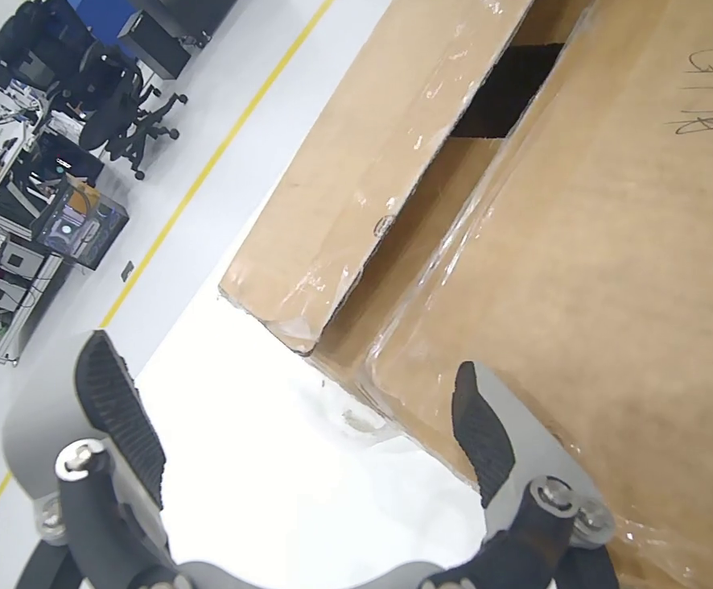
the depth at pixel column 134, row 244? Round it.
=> 2.3 m
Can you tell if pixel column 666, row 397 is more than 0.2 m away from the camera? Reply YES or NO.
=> NO
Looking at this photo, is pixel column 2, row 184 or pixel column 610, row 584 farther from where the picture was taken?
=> pixel column 2, row 184
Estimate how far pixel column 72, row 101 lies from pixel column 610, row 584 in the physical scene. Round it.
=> 3.7 m
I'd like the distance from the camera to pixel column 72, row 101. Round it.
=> 2.7 m
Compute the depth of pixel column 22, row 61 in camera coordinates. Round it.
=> 2.5 m
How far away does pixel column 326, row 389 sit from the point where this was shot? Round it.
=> 0.4 m
